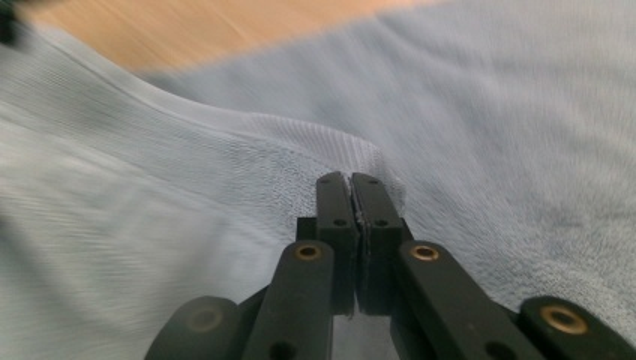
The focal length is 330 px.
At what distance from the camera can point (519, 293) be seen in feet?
0.457

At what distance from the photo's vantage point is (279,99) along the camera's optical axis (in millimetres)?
235

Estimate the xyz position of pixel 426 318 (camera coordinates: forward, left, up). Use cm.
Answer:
(5.8, -2.0, -2.5)

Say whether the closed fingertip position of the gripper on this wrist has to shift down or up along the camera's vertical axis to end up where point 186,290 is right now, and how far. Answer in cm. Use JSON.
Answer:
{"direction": "down", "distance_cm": 4.8}

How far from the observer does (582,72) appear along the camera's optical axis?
220 millimetres

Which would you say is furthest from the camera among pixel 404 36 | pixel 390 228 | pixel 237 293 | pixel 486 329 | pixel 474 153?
pixel 404 36

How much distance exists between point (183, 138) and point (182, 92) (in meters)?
0.073

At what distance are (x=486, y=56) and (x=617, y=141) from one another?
100mm

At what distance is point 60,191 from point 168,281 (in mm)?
95

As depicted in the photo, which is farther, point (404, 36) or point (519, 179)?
point (404, 36)

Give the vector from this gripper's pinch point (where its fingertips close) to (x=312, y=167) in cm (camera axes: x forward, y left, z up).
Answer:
(5.2, 1.1, 1.3)

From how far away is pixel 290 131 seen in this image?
17.2 centimetres

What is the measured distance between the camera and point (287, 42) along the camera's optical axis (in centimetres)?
28.0

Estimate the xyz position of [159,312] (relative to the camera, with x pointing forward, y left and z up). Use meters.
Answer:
(0.154, 0.075, -0.063)

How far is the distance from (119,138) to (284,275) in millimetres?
191

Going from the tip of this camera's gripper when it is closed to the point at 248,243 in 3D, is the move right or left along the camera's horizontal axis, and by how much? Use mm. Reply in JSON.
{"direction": "left", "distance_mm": 45}

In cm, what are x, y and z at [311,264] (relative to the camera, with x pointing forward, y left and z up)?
(6.8, 0.1, -1.8)

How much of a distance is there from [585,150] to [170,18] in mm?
371

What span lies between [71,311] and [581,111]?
309mm

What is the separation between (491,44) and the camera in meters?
0.249

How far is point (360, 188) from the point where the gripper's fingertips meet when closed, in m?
0.010

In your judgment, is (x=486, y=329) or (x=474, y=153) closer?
(x=486, y=329)

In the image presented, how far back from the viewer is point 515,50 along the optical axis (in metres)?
0.242

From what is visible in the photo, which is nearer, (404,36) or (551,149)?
(551,149)

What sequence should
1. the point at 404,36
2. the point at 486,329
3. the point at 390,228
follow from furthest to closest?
the point at 404,36
the point at 390,228
the point at 486,329

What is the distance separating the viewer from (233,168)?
0.185 meters

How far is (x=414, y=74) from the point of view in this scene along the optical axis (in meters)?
0.239
